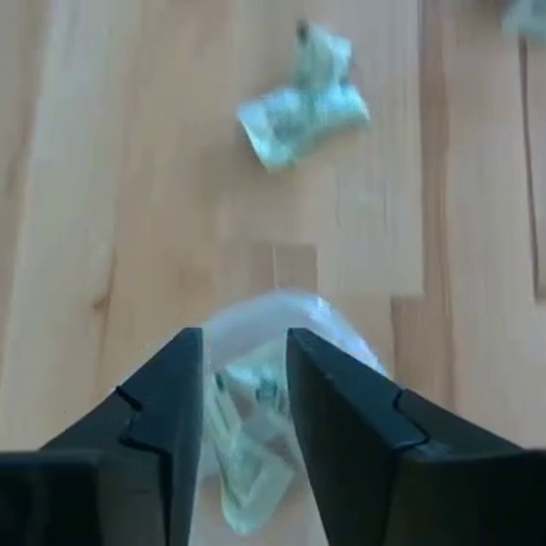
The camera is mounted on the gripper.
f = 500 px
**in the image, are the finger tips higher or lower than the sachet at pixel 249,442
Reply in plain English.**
The finger tips are higher in the image.

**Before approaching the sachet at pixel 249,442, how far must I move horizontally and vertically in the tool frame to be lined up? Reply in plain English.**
Move the gripper 0.01 m right and 0.07 m down.

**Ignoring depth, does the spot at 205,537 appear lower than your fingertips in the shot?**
Yes.

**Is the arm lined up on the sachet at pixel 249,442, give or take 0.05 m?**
No

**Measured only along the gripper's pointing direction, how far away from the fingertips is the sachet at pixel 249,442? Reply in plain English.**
Estimated 0.06 m.

